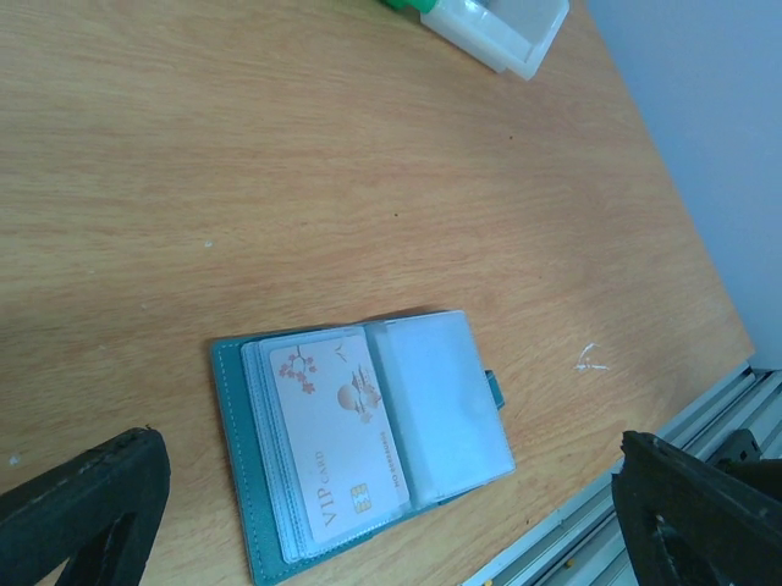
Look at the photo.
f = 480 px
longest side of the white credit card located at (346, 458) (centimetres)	8.6
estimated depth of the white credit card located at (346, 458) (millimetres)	220
